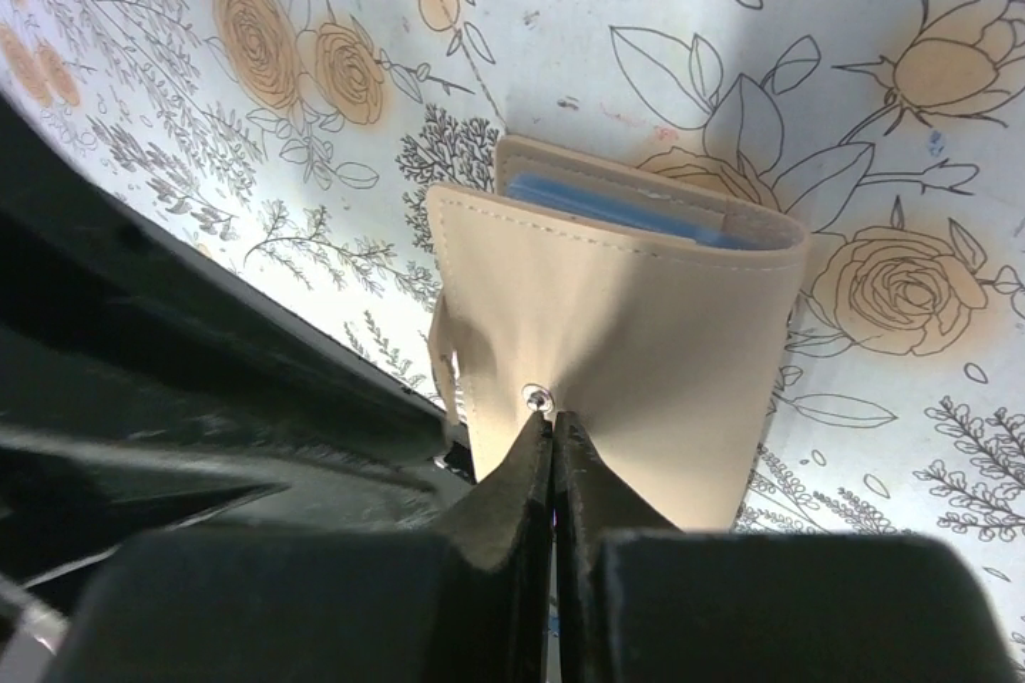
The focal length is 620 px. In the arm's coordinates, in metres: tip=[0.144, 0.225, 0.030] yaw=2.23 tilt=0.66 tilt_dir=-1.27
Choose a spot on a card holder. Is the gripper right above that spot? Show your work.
Card holder: pixel (617, 319)
Going straight down, the gripper lands at: (613, 366)
Gap right in the image ~ 0.012 m
Gap up in the image ~ 0.032 m
Image right, in the arm's axes = (cos(yaw), sin(yaw)) = (cos(2.23), sin(2.23)) = (-0.612, 0.790)
Image up, in the arm's axes = (-sin(yaw), cos(yaw)) = (-0.790, -0.612)
Move = gap right * image right + gap up * image up = 0.012 * (-0.612, 0.790) + 0.032 * (-0.790, -0.612) = (-0.033, -0.010) m
Goal = tip + move = (0.144, 0.225) + (-0.033, -0.010) = (0.111, 0.215) m
Distance to move = sqrt((-0.033)**2 + (-0.010)**2) = 0.034 m
Lined up (within 0.02 m)? 0.034 >= 0.02, so no
